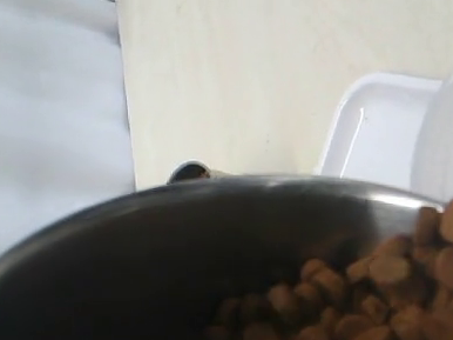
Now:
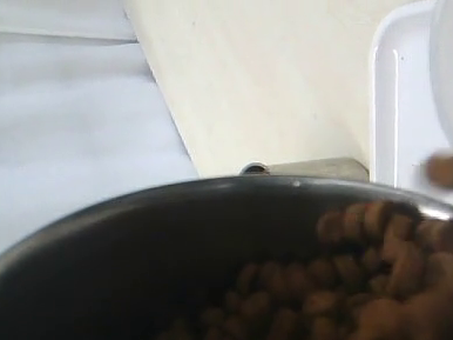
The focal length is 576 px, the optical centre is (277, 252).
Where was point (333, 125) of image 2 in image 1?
[283, 155]
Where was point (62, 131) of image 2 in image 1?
[6, 59]
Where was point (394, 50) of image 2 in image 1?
[362, 108]
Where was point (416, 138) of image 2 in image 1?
hidden
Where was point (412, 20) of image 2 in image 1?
[387, 88]
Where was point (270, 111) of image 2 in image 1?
[227, 119]
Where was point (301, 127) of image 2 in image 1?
[251, 145]
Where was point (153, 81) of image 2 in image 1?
[117, 46]
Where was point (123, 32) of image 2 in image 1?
out of view
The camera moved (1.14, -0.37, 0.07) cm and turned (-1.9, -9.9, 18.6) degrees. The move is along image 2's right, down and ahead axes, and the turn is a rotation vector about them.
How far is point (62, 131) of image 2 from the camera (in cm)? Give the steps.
Same point in image 1: (6, 59)
Lens distortion: small
Without the rotation = (6, 59) rotated by (1.9, 9.9, -18.6) degrees = (70, 128)
Disparity in x = 70 − 62 = 8 px, too small to triangulate
Estimated depth ≈ 65.9 cm
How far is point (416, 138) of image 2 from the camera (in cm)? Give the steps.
Same point in image 1: hidden, so can't triangulate
Estimated depth ≈ 36.9 cm
